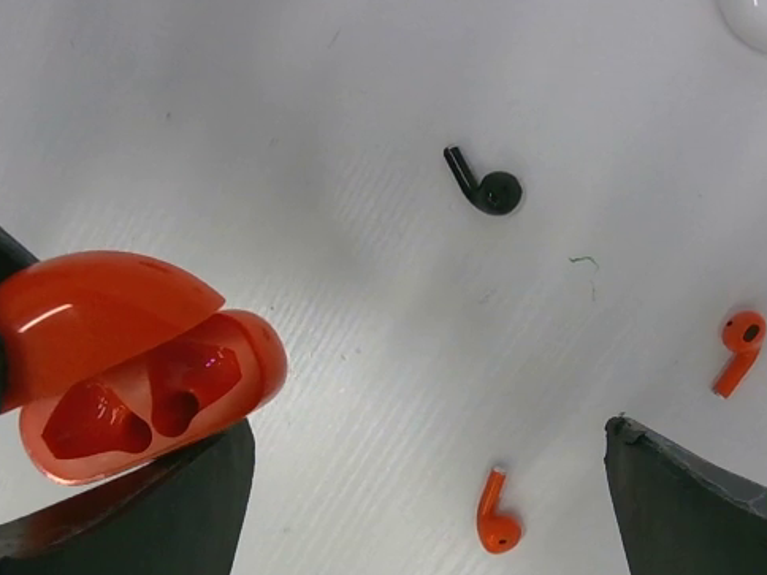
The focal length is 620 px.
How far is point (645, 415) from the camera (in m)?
0.231
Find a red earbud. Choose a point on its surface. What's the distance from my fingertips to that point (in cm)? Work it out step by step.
Where the fingertips would meet: at (428, 430), depth ≈ 14.9 cm
Red earbud: at (501, 531), depth ≈ 23.5 cm
Forward = object depth − fingertip depth = 23.5 − 14.9 = 8.6 cm
Right of the fingertips ≈ 2.7 cm
Down from the fingertips ≈ 4.8 cm
Total distance = √(forward² + right² + down²) = √(8.6² + 2.7² + 4.8²) = 10.2 cm
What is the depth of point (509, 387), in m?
0.235
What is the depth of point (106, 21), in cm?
23.5
